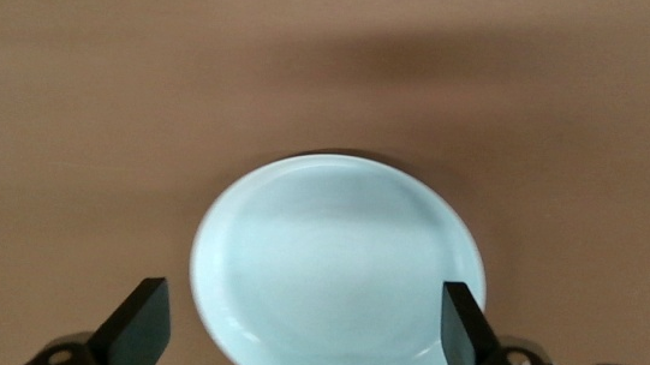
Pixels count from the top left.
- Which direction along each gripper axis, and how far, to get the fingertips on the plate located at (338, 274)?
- Right 1.0cm, down 5.4cm, forward 13.5cm.
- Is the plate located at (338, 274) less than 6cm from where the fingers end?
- No.
